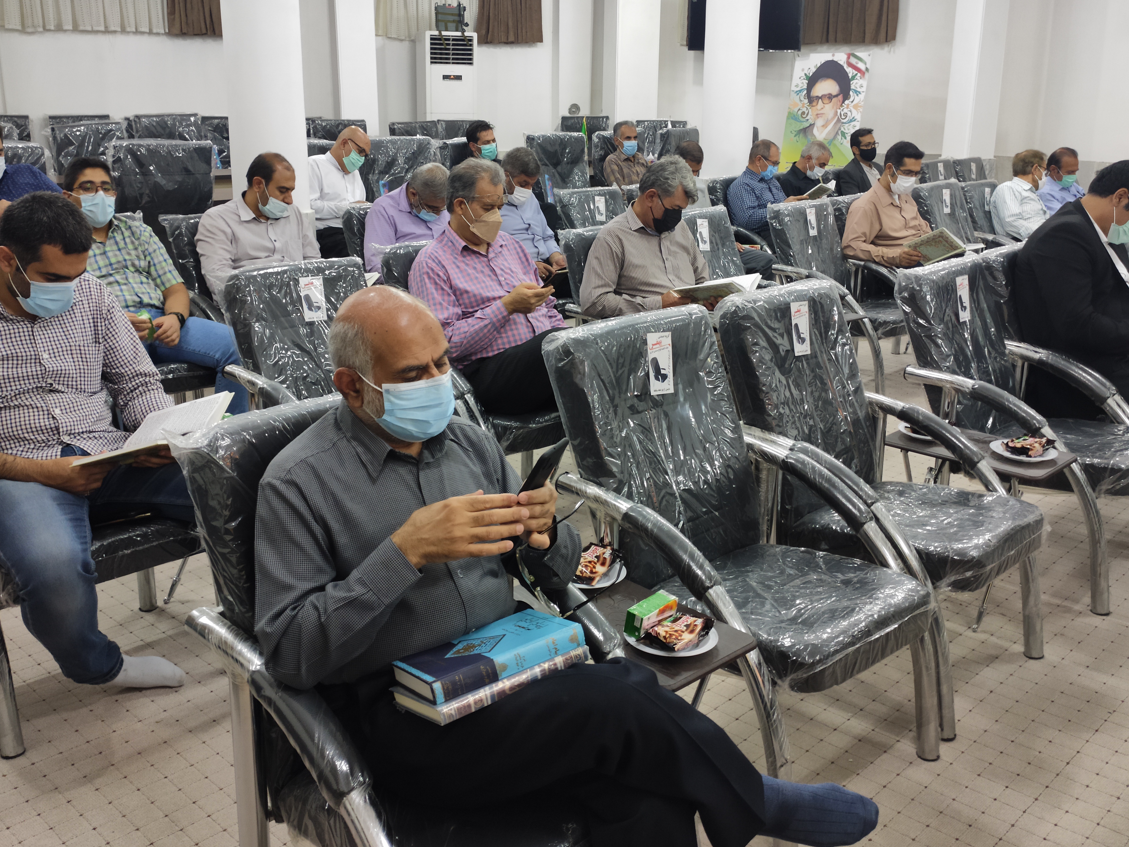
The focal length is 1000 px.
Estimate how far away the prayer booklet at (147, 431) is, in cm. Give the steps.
Edge pixels: (74, 465), (232, 395)
Physical span ≈ 45.5 cm
Span in pixels = √((232 - 74)² + (465 - 395)²) = 173 px
Depth = focal length · physical span / span in pixels = 1000 · 45.5 / 173 = 263.0 cm
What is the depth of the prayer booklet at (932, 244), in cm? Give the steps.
Edge pixels: (906, 245), (965, 250)
Physical span ≈ 33.1 cm
Span in pixels = √((965 - 906)² + (250 - 245)²) = 59 px
Depth = focal length · physical span / span in pixels = 1000 · 33.1 / 59 = 561.0 cm
